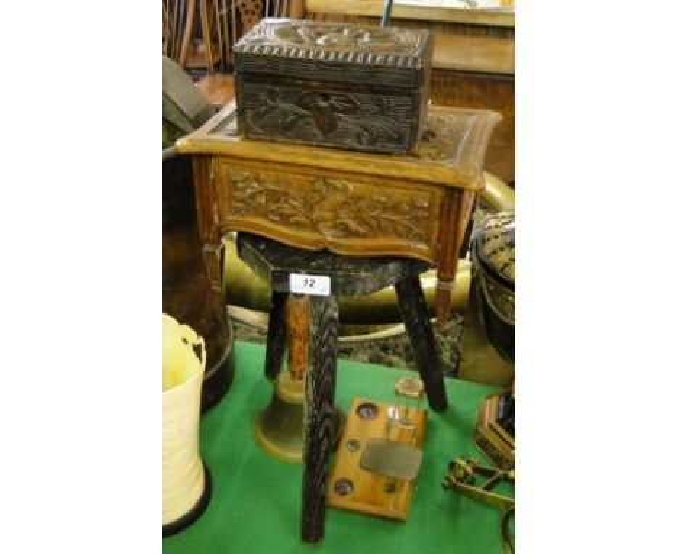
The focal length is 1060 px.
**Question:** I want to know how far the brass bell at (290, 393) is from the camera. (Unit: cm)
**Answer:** around 133.6 cm

